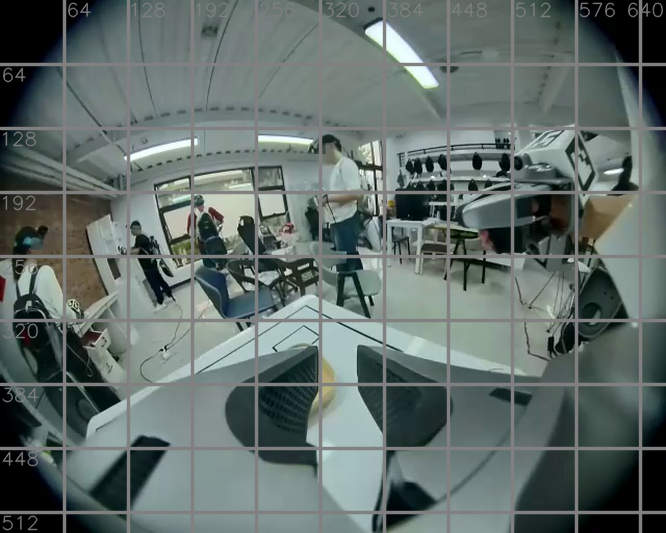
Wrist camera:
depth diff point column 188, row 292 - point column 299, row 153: -1.50 m.
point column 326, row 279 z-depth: 1.20 m.
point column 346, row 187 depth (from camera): 1.32 m.
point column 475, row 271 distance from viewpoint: 2.04 m.
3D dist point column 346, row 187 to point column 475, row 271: 2.38 m.
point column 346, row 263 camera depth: 1.59 m.
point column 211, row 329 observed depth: 1.56 m.
